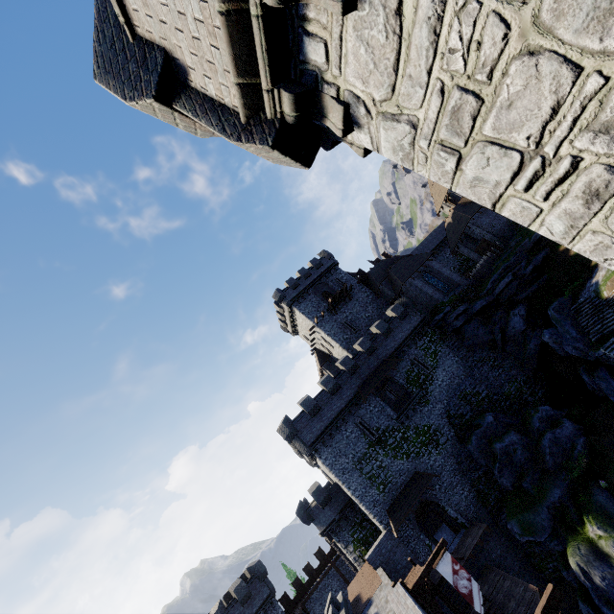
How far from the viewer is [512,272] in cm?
3228

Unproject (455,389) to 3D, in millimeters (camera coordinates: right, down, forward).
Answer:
(15465, 8558, 32031)

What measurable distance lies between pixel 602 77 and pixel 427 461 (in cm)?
3280

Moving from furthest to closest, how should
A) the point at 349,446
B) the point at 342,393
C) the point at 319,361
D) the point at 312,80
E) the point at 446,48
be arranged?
the point at 319,361
the point at 342,393
the point at 349,446
the point at 312,80
the point at 446,48

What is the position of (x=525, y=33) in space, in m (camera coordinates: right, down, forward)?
(1.31, -1.64, 1.84)

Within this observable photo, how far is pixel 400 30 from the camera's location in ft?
7.55

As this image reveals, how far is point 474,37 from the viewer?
202cm

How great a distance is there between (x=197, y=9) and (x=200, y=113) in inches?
44.3

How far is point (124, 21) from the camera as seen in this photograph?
4191 millimetres

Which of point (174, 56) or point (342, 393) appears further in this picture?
point (342, 393)

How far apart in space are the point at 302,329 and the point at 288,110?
4552cm

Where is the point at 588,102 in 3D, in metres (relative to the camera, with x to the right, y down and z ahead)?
(1.69, -1.23, 1.84)

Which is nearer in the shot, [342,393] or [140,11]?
[140,11]

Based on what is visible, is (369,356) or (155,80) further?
(369,356)

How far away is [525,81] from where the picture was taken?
6.50 feet

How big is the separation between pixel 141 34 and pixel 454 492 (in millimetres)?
34574

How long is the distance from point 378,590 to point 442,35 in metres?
29.6

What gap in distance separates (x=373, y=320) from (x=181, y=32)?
40.9 m

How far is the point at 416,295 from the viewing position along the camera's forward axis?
38500mm

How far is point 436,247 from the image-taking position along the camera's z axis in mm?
56844

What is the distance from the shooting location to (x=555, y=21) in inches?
67.9

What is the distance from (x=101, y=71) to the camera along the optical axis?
4883mm

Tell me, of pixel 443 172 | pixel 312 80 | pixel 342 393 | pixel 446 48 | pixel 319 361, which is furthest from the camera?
pixel 319 361
